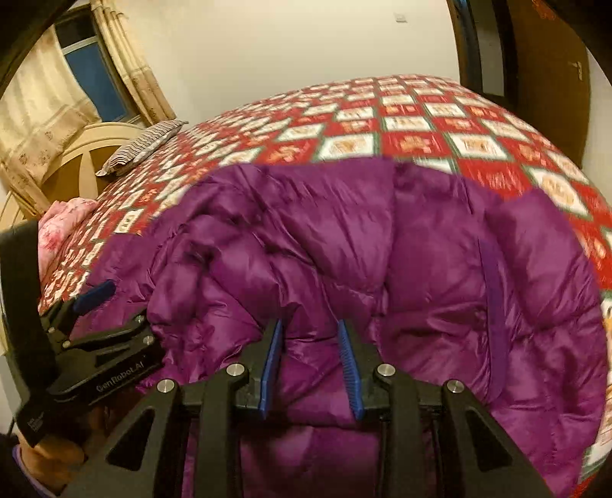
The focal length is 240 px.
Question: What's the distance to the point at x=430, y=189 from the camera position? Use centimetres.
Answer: 15.4 cm

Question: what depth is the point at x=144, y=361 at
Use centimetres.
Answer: 10.0 cm

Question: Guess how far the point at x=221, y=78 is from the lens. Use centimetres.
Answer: 138.7 cm

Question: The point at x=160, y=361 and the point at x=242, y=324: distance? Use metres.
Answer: 0.058 m

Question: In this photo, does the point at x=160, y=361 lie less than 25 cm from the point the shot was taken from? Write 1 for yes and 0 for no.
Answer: 1

